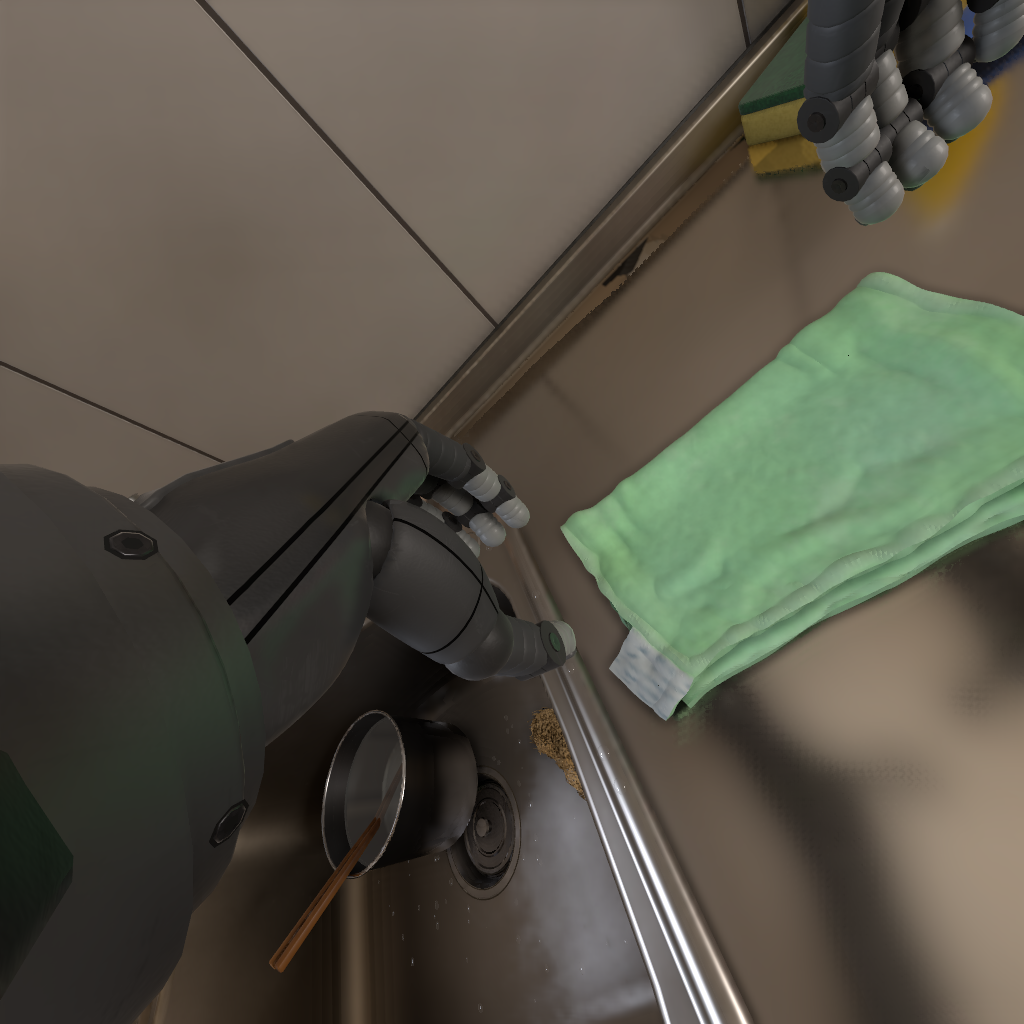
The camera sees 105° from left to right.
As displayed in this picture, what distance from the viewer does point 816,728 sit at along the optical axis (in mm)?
155

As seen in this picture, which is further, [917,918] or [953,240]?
[953,240]

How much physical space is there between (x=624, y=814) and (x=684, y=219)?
0.441m

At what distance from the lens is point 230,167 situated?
0.280 meters

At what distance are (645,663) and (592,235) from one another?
0.376 m

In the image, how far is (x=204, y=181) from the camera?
28.1cm

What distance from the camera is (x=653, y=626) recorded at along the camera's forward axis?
0.200 meters

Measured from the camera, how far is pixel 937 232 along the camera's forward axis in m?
0.204

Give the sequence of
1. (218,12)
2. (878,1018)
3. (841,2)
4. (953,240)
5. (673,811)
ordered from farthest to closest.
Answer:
1. (218,12)
2. (953,240)
3. (673,811)
4. (878,1018)
5. (841,2)

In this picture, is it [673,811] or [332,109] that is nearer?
[673,811]

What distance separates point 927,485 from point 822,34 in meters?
0.151

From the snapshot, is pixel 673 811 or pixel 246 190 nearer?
pixel 673 811

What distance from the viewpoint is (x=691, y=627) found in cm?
18.9

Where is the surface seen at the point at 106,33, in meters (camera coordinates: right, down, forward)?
(-0.241, -0.284, 0.231)

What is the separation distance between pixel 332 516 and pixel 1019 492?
22.9cm

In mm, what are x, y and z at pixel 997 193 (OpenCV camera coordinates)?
(241, -158, 193)

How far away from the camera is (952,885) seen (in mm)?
121

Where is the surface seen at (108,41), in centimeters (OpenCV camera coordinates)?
(-24.1, -28.1, 23.3)

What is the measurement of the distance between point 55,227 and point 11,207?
0.067 ft

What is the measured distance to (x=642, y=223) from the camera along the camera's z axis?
0.371 meters

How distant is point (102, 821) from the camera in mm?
28

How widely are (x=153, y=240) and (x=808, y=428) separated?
458 millimetres

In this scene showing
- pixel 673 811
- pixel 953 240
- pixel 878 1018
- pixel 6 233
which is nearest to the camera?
pixel 878 1018
